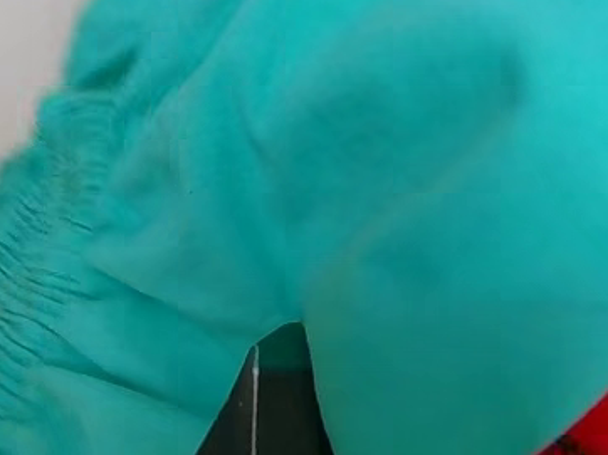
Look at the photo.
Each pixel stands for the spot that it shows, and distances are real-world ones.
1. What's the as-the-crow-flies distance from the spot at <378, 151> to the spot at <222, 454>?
Roughly 3.7 cm in a straight line.
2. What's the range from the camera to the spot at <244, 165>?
Its depth is about 9.8 cm.
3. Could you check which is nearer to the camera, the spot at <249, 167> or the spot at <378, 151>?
That's the spot at <378, 151>.
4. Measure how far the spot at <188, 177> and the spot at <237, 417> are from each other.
roughly 4.8 cm
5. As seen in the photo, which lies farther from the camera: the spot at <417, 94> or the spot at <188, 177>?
The spot at <188, 177> is deeper.
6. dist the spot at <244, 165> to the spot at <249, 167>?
I'd say 0.1 cm.
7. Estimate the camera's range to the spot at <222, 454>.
It's 6.4 cm away.
